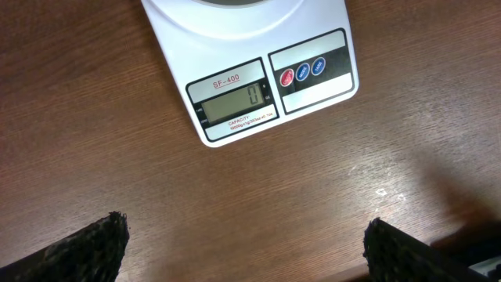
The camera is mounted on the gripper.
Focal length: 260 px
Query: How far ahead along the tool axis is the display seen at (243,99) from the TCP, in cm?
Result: Roughly 14.4 cm
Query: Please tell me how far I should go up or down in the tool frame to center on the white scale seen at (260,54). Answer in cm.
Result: Up: 4.4 cm
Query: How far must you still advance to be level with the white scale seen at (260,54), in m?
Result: Roughly 0.149 m
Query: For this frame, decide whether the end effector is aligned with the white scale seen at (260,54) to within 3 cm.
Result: No
